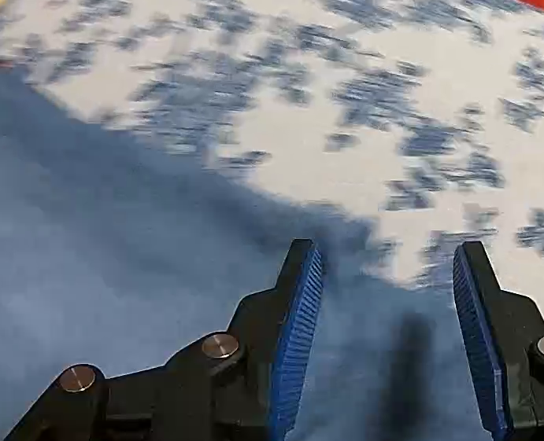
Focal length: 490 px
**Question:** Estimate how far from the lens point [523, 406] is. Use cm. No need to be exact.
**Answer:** Approximately 7 cm.

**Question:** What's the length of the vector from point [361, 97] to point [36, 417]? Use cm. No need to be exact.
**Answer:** roughly 17 cm

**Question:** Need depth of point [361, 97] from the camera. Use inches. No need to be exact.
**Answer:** 8 in from the camera.

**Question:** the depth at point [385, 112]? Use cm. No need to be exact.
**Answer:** Point [385, 112] sits about 20 cm away.

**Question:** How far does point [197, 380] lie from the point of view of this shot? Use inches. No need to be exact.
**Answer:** 3 in, roughly.

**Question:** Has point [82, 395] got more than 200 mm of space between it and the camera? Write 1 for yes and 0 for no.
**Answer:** 0

